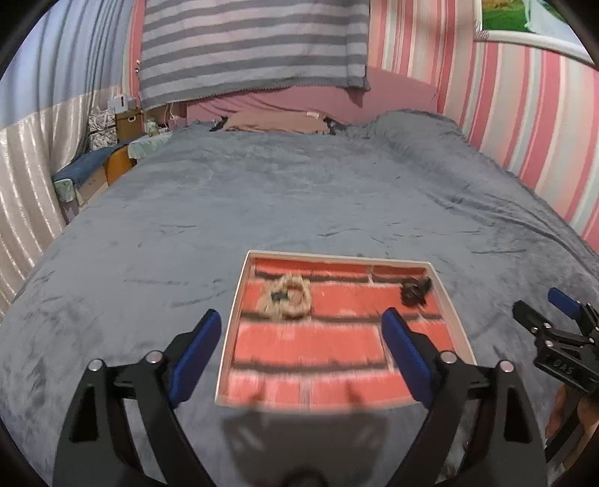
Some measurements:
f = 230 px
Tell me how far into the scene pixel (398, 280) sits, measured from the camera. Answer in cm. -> 39.0
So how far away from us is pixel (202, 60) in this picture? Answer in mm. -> 1134
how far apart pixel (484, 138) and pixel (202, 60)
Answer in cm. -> 200.8
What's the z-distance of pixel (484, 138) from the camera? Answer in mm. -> 1029
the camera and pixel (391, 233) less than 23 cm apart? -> Nope
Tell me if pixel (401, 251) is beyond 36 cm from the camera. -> Yep
